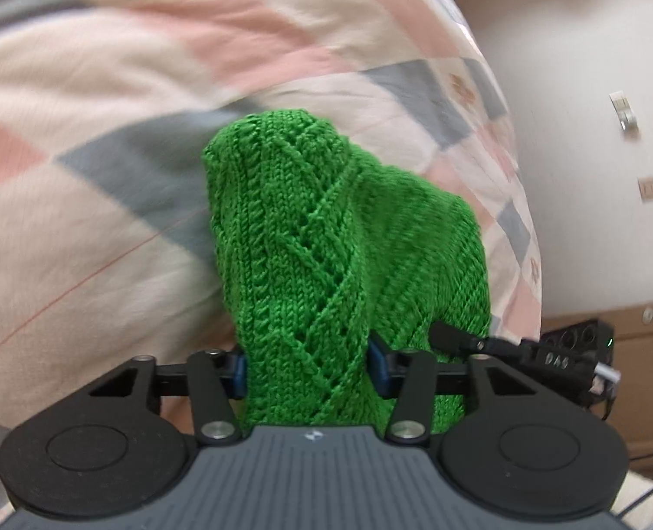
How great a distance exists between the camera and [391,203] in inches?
6.72

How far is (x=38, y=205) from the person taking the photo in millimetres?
99

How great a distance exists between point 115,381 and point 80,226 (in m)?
0.080

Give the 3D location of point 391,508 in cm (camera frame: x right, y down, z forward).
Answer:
(1.1, 4.0, 4.2)

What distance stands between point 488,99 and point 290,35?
443 millimetres

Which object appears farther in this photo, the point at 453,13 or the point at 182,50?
the point at 453,13

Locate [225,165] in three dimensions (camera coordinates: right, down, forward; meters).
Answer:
(-0.042, -0.042, 0.128)

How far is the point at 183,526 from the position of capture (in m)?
0.035

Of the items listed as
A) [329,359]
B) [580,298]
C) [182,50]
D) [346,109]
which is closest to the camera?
[329,359]

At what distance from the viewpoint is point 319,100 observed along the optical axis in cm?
23.4

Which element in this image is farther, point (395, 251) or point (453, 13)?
point (453, 13)

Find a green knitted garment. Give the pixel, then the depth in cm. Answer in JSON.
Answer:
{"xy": [301, 259], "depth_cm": 12.1}

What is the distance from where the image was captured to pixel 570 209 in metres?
1.143

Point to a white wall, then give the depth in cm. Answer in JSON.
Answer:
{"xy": [579, 135], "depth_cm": 104.4}

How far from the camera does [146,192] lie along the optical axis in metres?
0.138

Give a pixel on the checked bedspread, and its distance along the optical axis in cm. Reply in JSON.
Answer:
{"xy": [102, 208], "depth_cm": 12.1}

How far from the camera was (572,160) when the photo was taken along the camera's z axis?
109.4cm

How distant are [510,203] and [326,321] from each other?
0.498m

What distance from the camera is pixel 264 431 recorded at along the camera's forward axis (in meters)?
0.062

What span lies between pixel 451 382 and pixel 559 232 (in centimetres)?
151.9
